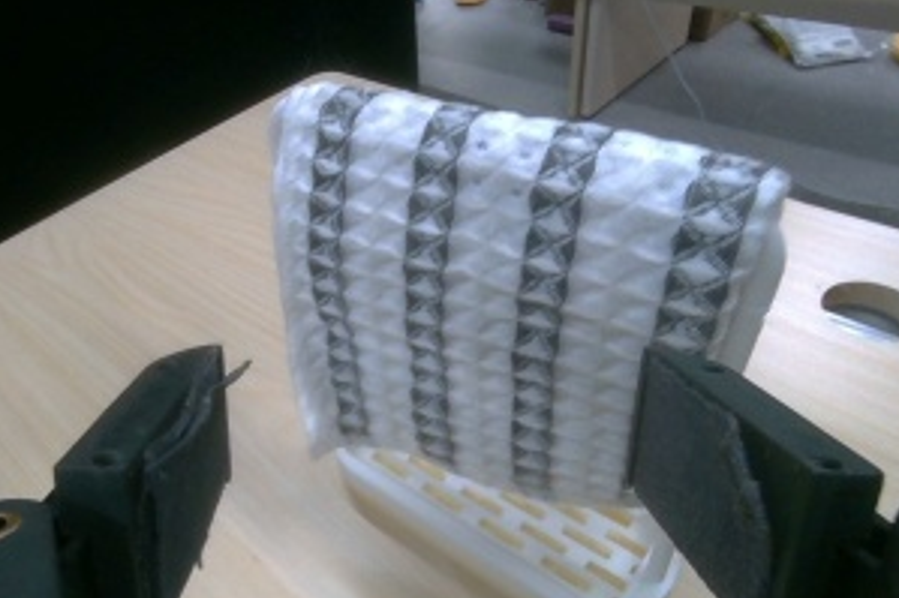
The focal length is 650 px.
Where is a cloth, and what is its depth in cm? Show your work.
Pixel: (500, 283)
Edge pixels: (278, 262), (752, 343)
Size in pixels = √((752 − 278)² + (343 − 262)²) = 481 px
Actual size ≈ 14.3 cm
Distance = focal length × actual size ÷ size in pixels = 650 × 14.3 ÷ 481 = 19.3 cm
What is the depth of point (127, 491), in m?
0.07
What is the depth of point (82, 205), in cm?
55.6
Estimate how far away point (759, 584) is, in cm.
7.1
